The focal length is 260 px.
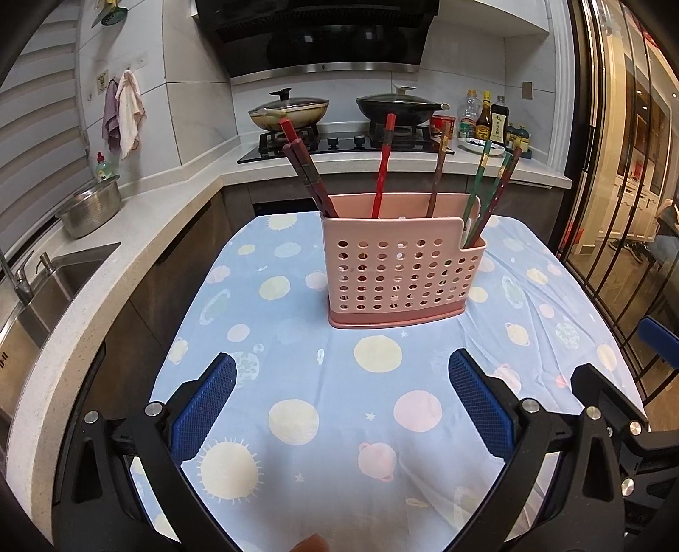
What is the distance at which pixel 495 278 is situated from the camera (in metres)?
0.37

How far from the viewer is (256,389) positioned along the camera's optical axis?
252 millimetres

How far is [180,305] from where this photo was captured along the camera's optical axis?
0.54m

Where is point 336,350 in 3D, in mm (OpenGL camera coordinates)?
(-4, -85, -292)

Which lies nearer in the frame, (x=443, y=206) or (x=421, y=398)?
(x=421, y=398)

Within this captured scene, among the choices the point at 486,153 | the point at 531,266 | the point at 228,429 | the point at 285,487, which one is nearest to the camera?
the point at 285,487

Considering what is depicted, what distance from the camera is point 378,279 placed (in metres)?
0.28

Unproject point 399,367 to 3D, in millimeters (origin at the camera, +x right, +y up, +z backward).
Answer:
(66, -101, -270)

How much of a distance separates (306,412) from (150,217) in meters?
0.59

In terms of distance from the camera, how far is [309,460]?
194 mm

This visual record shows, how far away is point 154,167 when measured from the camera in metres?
0.68

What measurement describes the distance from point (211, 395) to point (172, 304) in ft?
1.73

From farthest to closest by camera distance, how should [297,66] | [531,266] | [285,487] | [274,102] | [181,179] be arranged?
1. [297,66]
2. [274,102]
3. [181,179]
4. [531,266]
5. [285,487]

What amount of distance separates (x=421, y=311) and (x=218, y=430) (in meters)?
0.27

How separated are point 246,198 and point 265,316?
582 mm

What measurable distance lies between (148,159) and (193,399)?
3.133 ft

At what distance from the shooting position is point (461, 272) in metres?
0.28

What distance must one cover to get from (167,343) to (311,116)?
86.8 cm

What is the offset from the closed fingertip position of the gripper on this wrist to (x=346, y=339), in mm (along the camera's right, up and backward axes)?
(7, -40, -174)

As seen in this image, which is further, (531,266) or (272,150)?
(272,150)

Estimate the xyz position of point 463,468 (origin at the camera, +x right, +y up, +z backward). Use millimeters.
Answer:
(115, -178, -173)

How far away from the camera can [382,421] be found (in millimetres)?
223

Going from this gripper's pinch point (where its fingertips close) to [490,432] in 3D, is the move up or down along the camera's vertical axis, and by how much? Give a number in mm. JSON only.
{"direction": "down", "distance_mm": 20}

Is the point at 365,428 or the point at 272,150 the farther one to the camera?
the point at 272,150

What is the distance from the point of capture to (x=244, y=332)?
1.027ft

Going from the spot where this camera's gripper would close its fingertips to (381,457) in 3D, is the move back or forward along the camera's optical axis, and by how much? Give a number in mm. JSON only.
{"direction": "forward", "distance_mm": 63}

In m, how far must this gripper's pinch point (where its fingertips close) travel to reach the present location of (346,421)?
0.14
